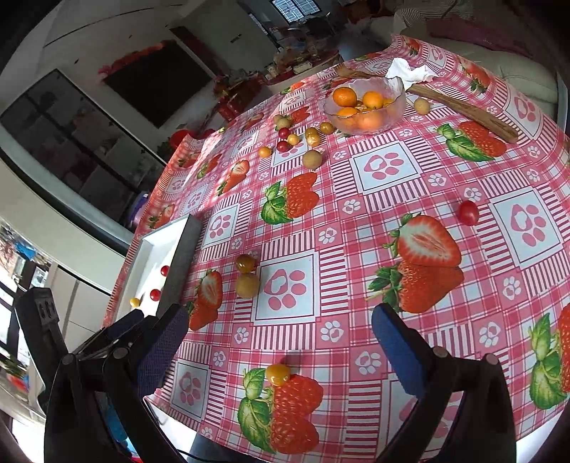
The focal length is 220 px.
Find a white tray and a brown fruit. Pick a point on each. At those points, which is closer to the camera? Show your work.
White tray: pixel (149, 258), depth ~ 44.5 cm
Brown fruit: pixel (248, 282), depth ~ 21.6 cm
Compare the depths: 21.6 < 44.5
Closer: brown fruit
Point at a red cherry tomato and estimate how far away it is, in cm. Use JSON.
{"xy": [284, 147], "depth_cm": 33.6}
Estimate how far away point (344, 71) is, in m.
0.404
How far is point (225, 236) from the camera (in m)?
0.316
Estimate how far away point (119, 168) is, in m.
1.509
